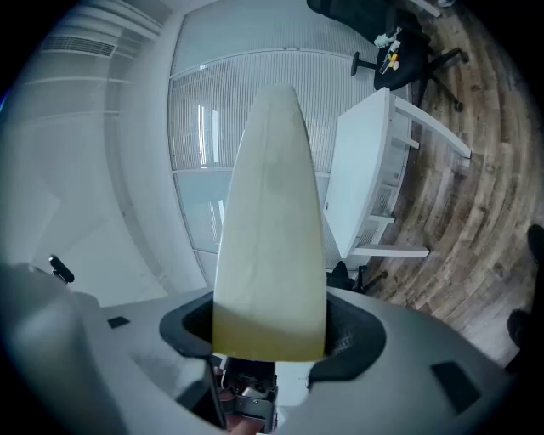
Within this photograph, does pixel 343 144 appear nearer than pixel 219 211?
Yes

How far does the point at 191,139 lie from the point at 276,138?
1.326 m

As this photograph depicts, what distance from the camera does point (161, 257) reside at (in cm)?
187.9

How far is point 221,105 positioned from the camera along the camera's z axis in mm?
812

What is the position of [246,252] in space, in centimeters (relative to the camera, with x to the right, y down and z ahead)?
(-1.6, 2.1, 7.7)

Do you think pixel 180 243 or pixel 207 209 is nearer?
pixel 207 209

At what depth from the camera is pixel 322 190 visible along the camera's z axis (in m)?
1.030

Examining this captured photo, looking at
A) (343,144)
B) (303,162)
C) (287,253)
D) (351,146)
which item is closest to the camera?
(287,253)

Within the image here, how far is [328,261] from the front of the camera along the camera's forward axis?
1353 millimetres

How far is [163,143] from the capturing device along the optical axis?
989 millimetres

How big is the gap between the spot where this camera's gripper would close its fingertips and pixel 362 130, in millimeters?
696

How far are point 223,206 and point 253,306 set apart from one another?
4.181 ft

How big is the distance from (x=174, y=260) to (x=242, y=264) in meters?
2.478

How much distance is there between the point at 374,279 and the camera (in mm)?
982

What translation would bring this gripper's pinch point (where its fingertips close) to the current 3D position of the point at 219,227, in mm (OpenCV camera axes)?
(-571, 44, 1245)

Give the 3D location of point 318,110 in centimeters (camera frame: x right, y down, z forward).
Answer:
(33.8, -79.1, 74.9)

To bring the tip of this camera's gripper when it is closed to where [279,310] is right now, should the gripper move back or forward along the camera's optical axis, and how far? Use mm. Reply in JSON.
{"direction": "back", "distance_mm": 43}

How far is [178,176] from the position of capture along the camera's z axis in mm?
1154

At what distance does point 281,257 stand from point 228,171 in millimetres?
1161

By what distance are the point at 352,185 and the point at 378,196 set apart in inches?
26.00

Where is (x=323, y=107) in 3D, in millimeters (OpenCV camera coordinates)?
(375, -815, 730)

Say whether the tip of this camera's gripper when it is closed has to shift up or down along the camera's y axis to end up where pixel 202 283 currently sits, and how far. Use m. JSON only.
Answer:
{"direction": "down", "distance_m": 1.090}

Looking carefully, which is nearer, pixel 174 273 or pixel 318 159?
pixel 318 159

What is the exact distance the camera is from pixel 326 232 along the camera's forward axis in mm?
1188

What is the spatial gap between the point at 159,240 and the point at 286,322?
242.9 cm

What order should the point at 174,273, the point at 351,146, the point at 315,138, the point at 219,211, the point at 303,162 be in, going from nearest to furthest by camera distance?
the point at 303,162
the point at 351,146
the point at 315,138
the point at 219,211
the point at 174,273

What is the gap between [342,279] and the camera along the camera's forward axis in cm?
99.0
